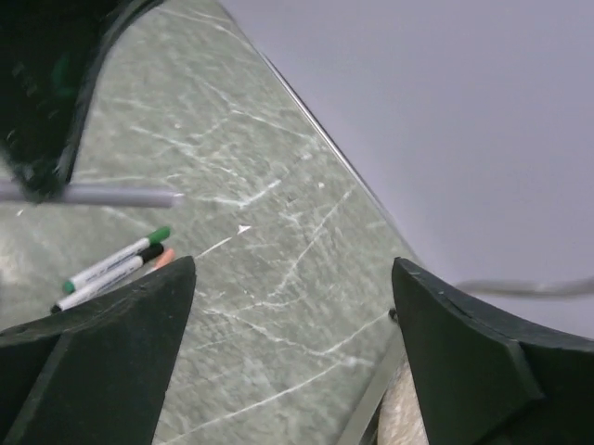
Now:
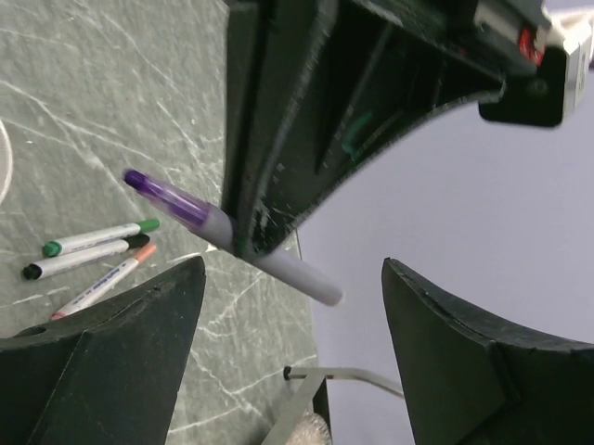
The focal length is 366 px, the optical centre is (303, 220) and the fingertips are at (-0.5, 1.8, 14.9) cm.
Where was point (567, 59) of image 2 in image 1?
out of view
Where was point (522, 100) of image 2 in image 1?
out of view
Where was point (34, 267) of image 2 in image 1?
[56, 305]
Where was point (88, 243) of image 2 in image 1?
[100, 270]
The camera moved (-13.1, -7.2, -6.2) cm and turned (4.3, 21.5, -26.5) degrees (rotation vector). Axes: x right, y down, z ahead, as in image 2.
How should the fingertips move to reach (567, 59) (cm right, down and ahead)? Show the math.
Match in image 1: out of view, so can't triangulate
Estimated depth: about 14.2 cm
Right of the camera: about 10.4 cm
Down from the camera: about -6.3 cm
Offset = (right, down, depth) - fingertips = (10.4, -6.3, 14.2) - (-0.5, 1.8, 14.9) = (10.9, -8.1, -0.7) cm
Would closing now pinch that exact spot? no
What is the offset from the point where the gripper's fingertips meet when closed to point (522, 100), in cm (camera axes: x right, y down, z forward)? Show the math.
Match in image 1: out of view, so can't triangulate
Estimated depth: about 17.0 cm
Right of the camera = (x - centre x) * depth / focal length = (522 - 303) * 17.0 / 366 = 10.2 cm
Down from the camera = (y - centre y) * depth / focal length = (100 - 220) * 17.0 / 366 = -5.6 cm
Offset = (right, down, depth) - fingertips = (10.2, -5.6, 17.0) - (-0.5, 1.8, 14.9) = (10.7, -7.4, 2.1) cm
Would closing now pinch that exact spot? no
